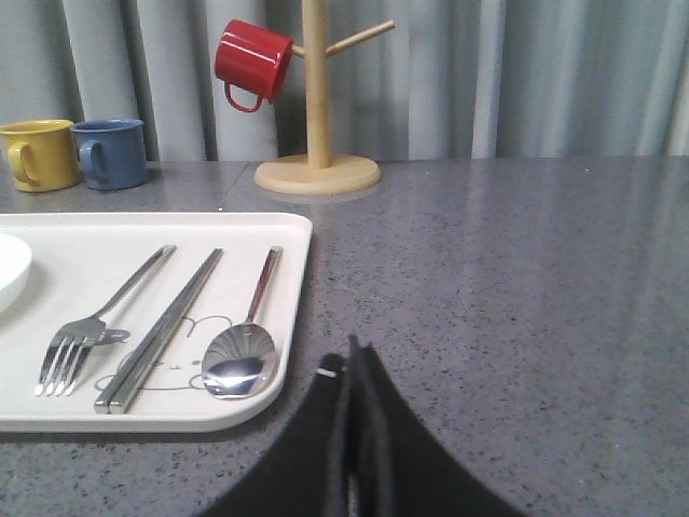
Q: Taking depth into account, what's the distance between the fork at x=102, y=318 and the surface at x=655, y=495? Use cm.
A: Roughly 29.8 centimetres in a straight line.
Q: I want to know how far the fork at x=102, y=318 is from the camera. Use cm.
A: I'd estimate 32.8 centimetres.
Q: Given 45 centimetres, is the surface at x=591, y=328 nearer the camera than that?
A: Yes
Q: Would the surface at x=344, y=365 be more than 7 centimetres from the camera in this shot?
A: Yes
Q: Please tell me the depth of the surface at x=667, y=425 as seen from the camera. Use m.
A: It's about 0.237 metres away.
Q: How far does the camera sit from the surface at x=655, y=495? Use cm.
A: I'd estimate 20.4 centimetres.
